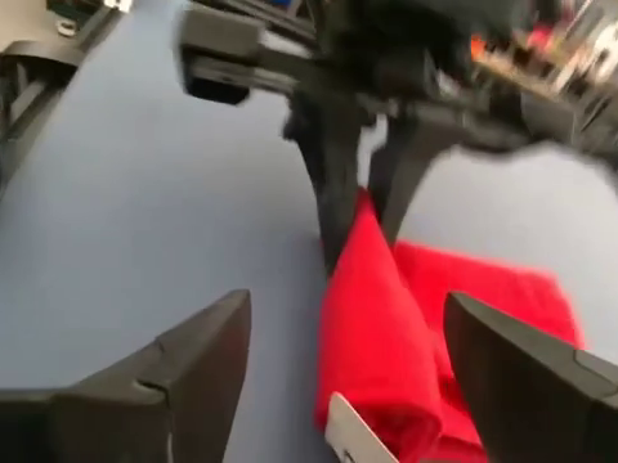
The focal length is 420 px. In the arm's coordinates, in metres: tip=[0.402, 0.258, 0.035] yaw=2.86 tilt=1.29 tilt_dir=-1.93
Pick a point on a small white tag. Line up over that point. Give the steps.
Small white tag: pixel (348, 428)
Where the gripper would land: (289, 415)
Error right in the picture: about 0.009 m
Error up in the picture: about -0.017 m
Picture right, in the arm's axes = (cos(yaw), sin(yaw)) = (cos(2.86), sin(2.86)) = (-0.961, 0.278)
Picture up, in the arm's axes = (-sin(yaw), cos(yaw)) = (-0.278, -0.961)
Move = error right * picture right + error up * picture up = 0.009 * (-0.961, 0.278) + (-0.017) * (-0.278, -0.961) = (-0.004, 0.019) m
New position = tip + move = (0.402, 0.258) + (-0.004, 0.019) = (0.398, 0.277) m
Length of the move = sqrt((-0.004)^2 + 0.019^2) = 0.019 m
Lined up to begin with (within 0.02 m)? 0.019 < 0.02, so yes
